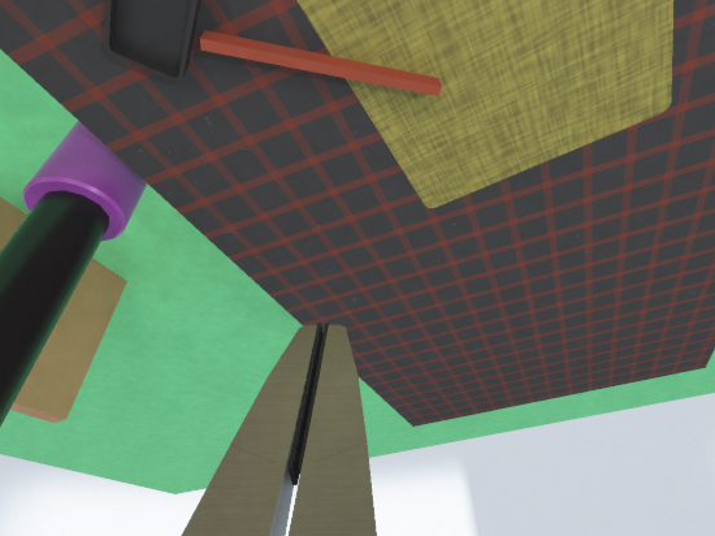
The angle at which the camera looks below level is 39 deg.
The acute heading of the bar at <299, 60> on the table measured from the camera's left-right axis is 9 deg.
